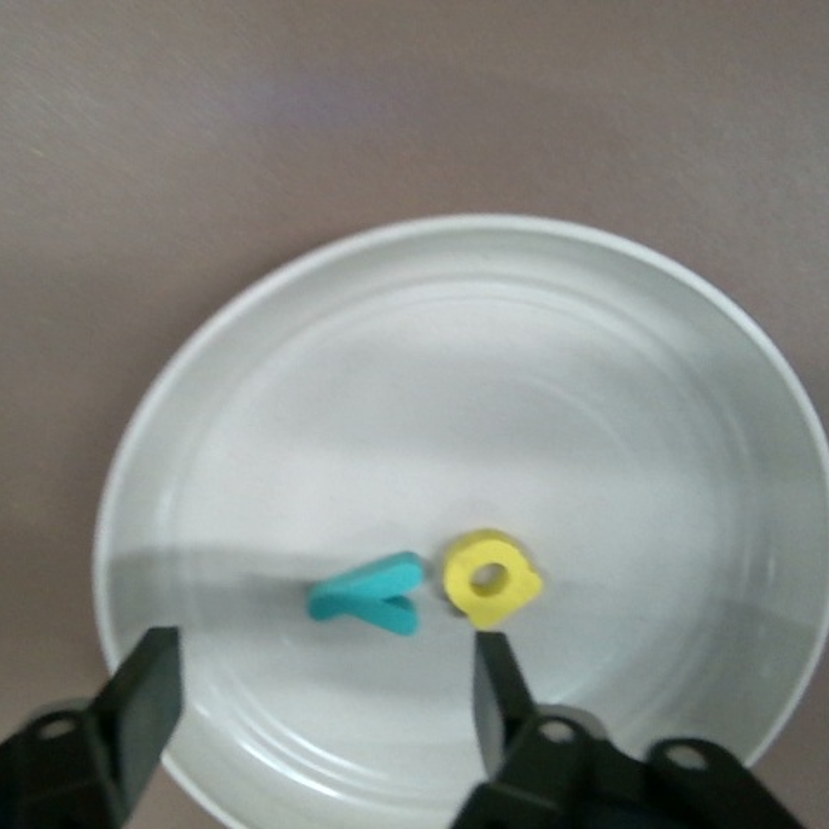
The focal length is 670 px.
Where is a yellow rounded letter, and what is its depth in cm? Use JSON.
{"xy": [489, 579], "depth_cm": 19.8}
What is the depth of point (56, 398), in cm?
18.7
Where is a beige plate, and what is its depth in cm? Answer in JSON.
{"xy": [648, 398], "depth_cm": 18.4}
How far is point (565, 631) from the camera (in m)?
0.205
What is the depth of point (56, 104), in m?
0.169
